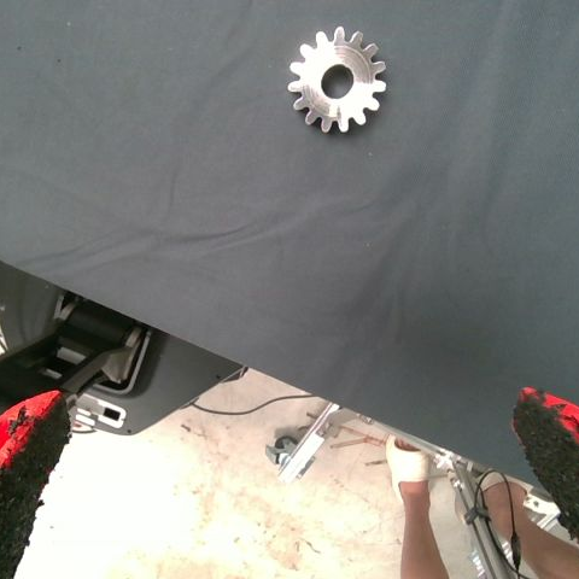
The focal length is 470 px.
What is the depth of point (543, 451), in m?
0.089
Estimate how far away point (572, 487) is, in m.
0.080
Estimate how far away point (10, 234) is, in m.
0.322
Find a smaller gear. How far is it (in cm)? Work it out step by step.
Pixel: (339, 51)
Edges: (296, 79), (380, 79)
Apparent size = 380 − 296 = 84 px
True size ≈ 4.6 cm
Depth = focal length × true size / apparent size = 470 × 4.6 / 84 = 25.7 cm
